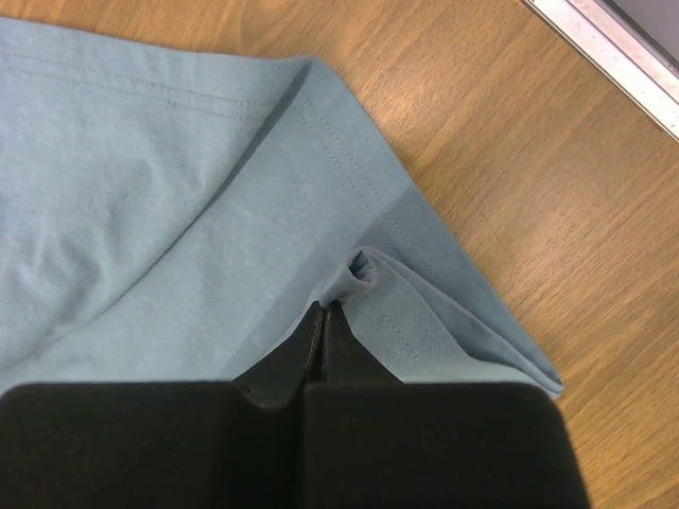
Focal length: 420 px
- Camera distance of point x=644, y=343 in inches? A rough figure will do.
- Approximately 7in.
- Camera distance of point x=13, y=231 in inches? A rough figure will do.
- Approximately 8in.
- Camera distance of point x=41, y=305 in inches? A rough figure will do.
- Approximately 9in.
